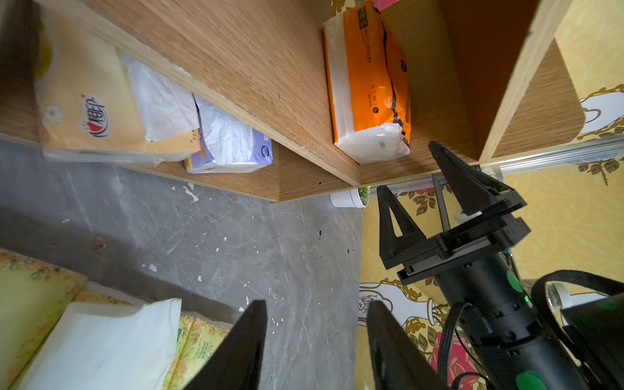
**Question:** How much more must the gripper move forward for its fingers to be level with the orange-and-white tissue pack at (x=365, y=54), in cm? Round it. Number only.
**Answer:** 21

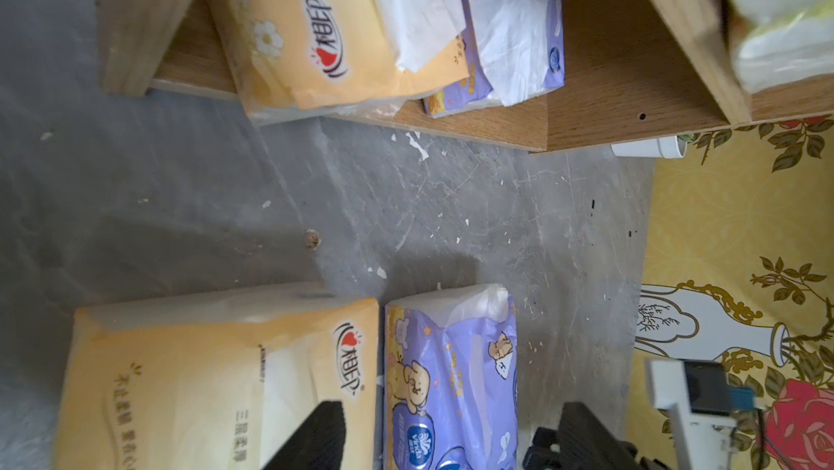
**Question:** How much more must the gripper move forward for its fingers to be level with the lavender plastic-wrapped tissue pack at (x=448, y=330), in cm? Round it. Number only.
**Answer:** 9

